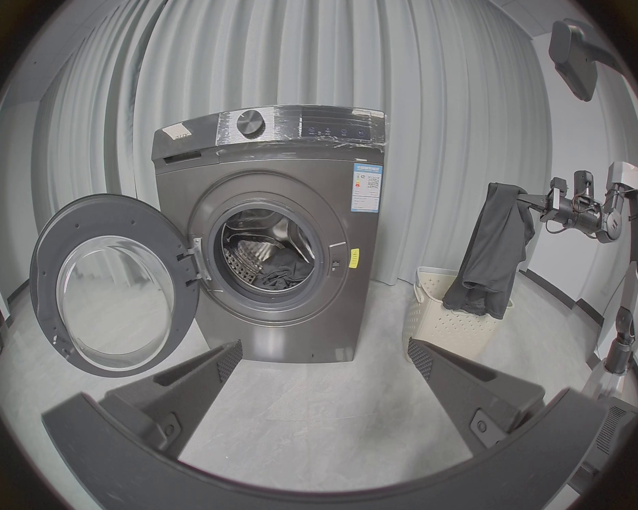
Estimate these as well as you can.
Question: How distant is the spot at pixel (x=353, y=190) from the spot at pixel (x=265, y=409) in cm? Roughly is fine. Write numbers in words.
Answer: seventy-three centimetres

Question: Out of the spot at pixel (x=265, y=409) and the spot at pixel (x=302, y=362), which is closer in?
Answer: the spot at pixel (x=265, y=409)

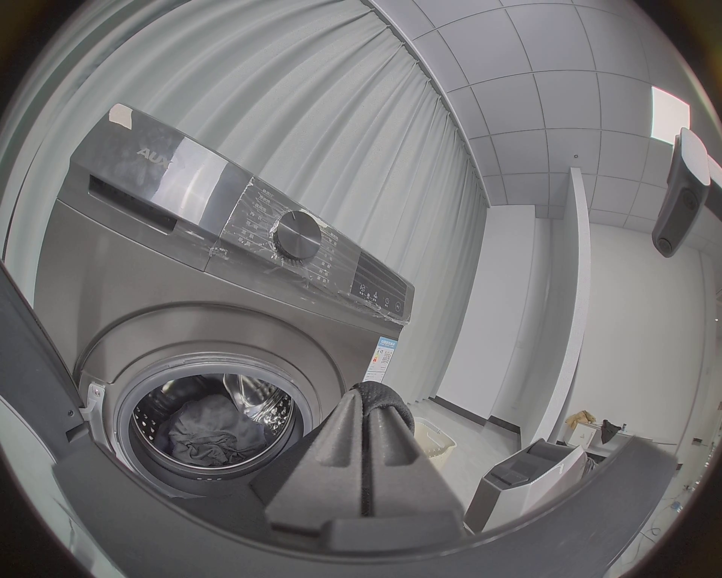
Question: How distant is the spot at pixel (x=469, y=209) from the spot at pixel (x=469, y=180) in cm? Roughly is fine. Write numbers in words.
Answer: thirty-seven centimetres

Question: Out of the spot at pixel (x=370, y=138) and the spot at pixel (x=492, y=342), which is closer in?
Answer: the spot at pixel (x=370, y=138)

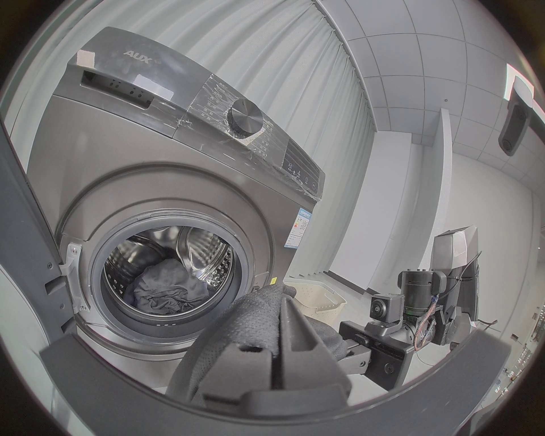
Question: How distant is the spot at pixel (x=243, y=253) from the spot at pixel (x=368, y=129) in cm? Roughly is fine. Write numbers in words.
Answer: two hundred eighty-nine centimetres

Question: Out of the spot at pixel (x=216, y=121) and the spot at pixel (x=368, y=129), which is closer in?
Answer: the spot at pixel (x=216, y=121)

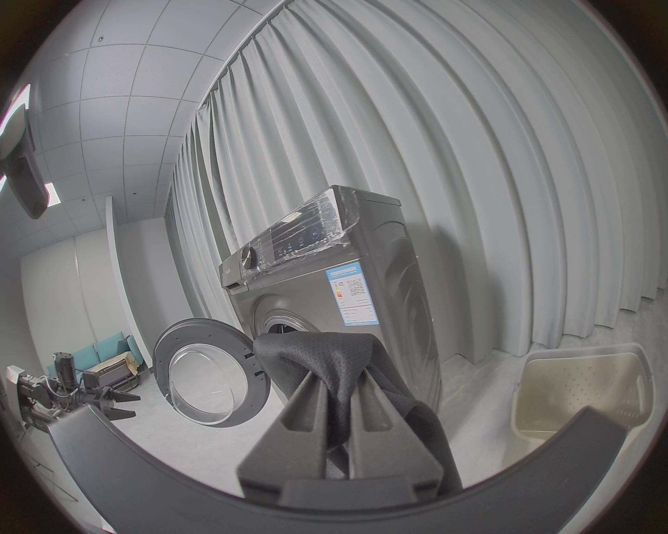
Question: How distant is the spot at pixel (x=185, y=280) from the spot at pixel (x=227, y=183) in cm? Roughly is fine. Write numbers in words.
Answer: two hundred sixty-one centimetres

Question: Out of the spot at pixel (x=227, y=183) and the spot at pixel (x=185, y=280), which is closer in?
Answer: the spot at pixel (x=227, y=183)

